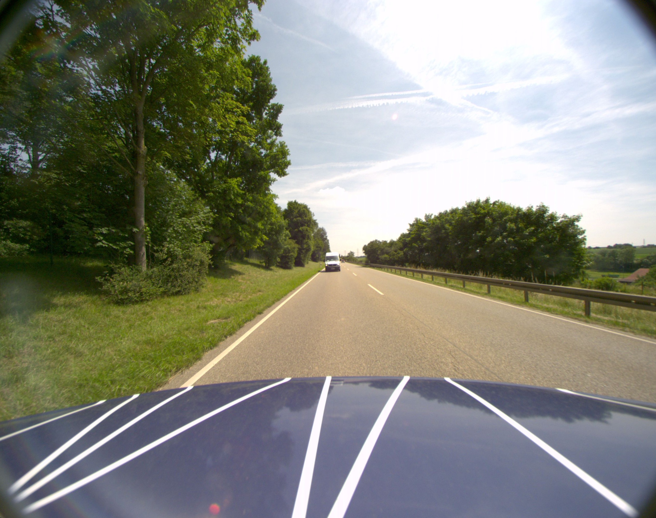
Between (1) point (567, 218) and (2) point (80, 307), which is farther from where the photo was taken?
(1) point (567, 218)

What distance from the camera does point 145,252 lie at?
31.7ft

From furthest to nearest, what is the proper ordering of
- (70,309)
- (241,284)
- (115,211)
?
(115,211) > (241,284) > (70,309)

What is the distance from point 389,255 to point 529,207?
80.0ft

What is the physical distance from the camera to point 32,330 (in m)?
5.54

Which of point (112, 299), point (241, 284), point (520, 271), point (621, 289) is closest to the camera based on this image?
point (112, 299)

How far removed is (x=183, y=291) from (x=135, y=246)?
287 centimetres

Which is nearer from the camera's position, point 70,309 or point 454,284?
point 70,309

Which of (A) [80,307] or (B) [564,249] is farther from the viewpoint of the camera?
(B) [564,249]

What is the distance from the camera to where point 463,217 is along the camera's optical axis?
87.3 feet

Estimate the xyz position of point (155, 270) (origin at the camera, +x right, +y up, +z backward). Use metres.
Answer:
(-6.74, -0.36, -8.91)

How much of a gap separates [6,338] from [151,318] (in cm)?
271

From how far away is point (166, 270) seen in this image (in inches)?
401

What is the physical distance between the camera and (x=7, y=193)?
1342 cm

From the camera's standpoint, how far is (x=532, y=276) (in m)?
20.0

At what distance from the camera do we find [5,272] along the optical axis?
8423mm

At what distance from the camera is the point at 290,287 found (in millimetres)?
13880

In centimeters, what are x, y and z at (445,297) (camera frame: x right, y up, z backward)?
(515, -158, -1020)

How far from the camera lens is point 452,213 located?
33.4 meters

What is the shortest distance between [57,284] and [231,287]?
7.19 meters

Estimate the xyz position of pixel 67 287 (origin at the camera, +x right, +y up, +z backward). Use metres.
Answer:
(-9.57, -0.93, -8.42)

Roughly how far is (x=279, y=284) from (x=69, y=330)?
11.2 meters

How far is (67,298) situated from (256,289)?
760 cm
